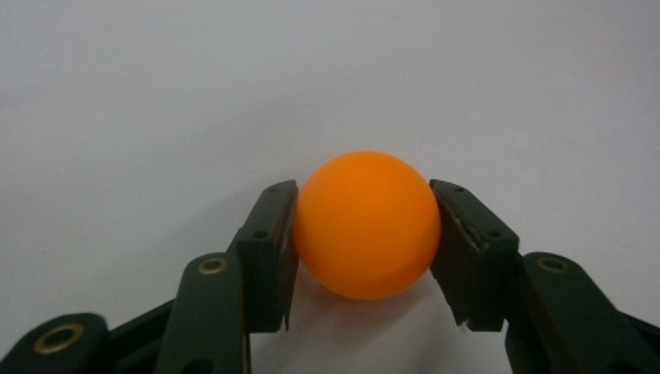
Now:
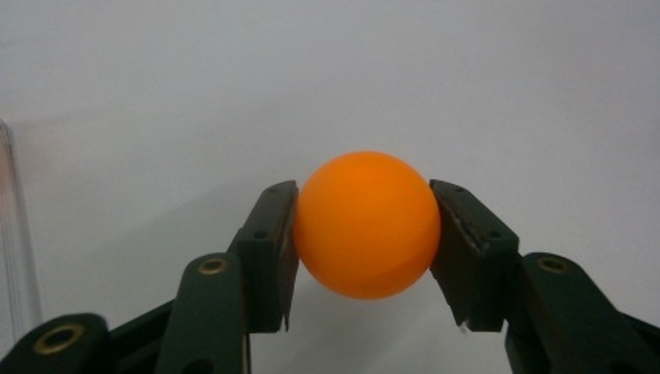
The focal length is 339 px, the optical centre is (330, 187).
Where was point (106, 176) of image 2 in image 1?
[20, 179]
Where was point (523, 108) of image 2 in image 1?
[581, 86]
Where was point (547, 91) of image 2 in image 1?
[610, 64]
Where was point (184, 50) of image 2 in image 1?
[146, 20]
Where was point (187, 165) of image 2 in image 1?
[133, 164]
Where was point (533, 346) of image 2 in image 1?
on the gripper
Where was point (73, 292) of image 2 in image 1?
out of view
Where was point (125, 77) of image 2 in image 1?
[66, 52]
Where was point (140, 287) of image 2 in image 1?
hidden
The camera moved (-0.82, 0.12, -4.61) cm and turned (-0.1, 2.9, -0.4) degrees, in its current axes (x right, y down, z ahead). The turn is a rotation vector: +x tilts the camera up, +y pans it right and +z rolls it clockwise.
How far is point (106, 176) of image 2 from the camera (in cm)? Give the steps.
In image 1: (20, 179)
Lens distortion: small
Without the rotation = (20, 179) rotated by (0.1, -2.9, 0.4) degrees = (-13, 176)
Disparity in x = -13 - 106 = -119 px
Pixels from centre = -13 - 330 = -343 px
Depth = (focal length * move right - pixels from centre * move ahead) / disparity = (339 * (-0.82) - (-343) * (-4.61)) / (-119) = (-277.98 - 1581.23) / (-119) = -1859.21 / (-119) = 15.6 cm
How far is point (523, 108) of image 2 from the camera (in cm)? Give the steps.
In image 1: (581, 86)
Lens distortion: small
Without the rotation = (581, 86) rotated by (0.1, -2.9, 0.4) degrees = (556, 91)
Disparity in x = 556 - 523 = 33 px
Pixels from centre = 556 - 330 = 226 px
Depth = (focal length * move right - pixels from centre * move ahead) / disparity = (339 * (-0.82) - 226 * (-4.61)) / 33 = (-277.98 - (-1041.86)) / 33 = 763.88 / 33 = 23.1 cm
